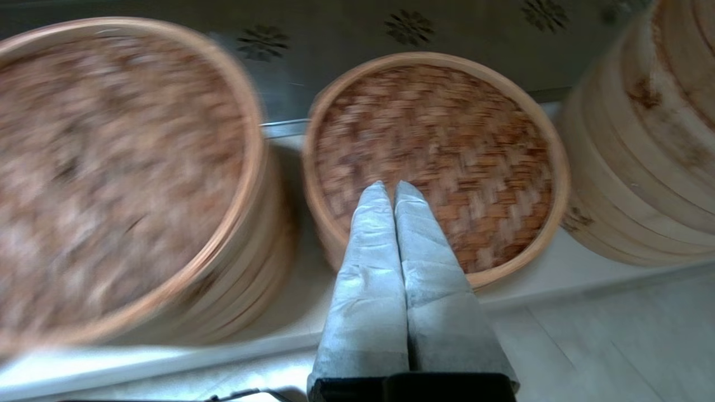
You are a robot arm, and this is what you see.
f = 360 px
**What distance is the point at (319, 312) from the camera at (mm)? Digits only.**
464

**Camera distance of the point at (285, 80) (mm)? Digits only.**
622

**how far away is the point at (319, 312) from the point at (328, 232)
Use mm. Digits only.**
162

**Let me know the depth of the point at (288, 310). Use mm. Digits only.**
466

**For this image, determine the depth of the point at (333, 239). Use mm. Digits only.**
354

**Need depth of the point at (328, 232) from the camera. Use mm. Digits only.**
351

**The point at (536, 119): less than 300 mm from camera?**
no

